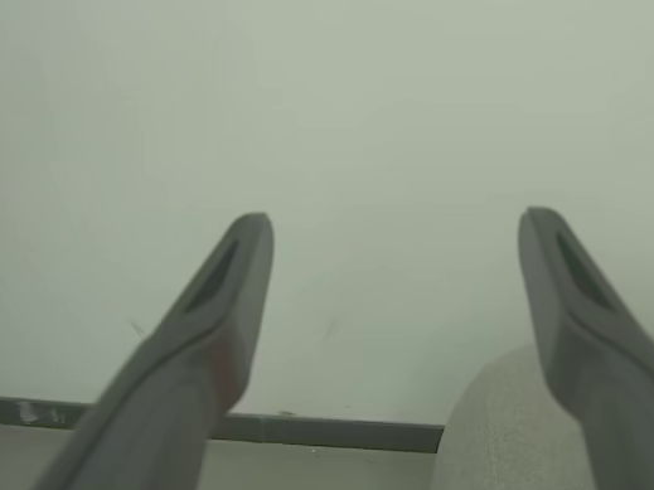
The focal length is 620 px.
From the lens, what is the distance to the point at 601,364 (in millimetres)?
78

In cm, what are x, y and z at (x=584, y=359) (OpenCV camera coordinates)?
(3.5, 1.5, 8.2)

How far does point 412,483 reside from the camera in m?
0.873

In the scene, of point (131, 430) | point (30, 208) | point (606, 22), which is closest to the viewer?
point (131, 430)

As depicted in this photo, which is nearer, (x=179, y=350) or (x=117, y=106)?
(x=179, y=350)

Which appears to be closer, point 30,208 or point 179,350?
point 179,350

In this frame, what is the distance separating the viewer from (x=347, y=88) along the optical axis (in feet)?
2.365

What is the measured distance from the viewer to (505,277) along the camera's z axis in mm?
783

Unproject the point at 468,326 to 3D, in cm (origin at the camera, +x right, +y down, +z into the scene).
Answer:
(18.7, 10.8, 82.2)

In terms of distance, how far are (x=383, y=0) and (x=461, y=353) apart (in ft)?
1.511

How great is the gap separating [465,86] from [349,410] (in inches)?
19.37

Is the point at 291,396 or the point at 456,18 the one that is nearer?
the point at 456,18

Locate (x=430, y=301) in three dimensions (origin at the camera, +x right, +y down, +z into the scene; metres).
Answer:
(0.135, 0.073, 0.817)

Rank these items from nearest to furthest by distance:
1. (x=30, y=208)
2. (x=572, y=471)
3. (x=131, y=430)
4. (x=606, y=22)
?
(x=131, y=430) < (x=572, y=471) < (x=606, y=22) < (x=30, y=208)

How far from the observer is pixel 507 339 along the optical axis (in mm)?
815

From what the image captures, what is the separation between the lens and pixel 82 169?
0.829m

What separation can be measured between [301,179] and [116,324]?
0.368 metres

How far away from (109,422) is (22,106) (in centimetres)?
84.2

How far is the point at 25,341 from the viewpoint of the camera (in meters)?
0.965

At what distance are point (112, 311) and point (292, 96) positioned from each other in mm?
422

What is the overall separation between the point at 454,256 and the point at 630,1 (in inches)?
13.49

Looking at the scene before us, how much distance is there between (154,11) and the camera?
2.390 feet

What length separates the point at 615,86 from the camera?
2.171ft
